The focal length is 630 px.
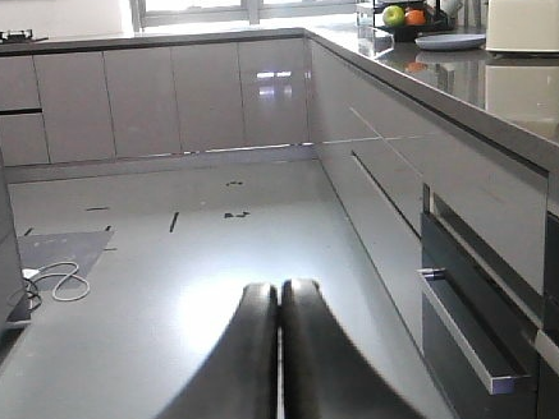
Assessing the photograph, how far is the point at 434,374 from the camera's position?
1599mm

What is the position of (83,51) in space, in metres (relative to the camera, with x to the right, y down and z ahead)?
(-1.193, -0.963, 3.807)

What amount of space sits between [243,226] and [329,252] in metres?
0.521

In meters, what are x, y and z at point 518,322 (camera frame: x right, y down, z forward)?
(0.372, 0.175, 1.009)

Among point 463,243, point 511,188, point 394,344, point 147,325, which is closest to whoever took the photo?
point 511,188

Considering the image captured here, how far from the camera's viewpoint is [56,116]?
12.869ft

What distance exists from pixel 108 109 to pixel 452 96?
3.124m

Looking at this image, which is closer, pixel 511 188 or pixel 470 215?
pixel 511 188

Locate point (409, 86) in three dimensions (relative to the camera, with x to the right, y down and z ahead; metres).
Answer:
(0.301, -0.285, 1.445)

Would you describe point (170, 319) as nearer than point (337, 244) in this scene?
Yes

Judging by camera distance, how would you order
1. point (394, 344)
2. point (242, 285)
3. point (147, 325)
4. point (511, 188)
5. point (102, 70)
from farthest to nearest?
point (102, 70), point (242, 285), point (147, 325), point (394, 344), point (511, 188)

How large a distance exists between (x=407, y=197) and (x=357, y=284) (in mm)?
708

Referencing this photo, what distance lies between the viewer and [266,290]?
12.1cm

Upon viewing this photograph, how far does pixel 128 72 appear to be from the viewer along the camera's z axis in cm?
386.0

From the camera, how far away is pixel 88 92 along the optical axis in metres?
3.886

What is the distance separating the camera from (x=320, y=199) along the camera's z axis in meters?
3.252

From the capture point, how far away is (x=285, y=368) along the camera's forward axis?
3.92 inches

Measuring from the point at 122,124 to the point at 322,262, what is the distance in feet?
6.554

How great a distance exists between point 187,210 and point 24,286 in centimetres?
114.8

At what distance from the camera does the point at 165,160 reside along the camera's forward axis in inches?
159.46

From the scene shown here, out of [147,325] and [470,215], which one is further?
[147,325]

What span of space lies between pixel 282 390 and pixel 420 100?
1348 millimetres

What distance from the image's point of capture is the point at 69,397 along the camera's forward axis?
5.776 ft
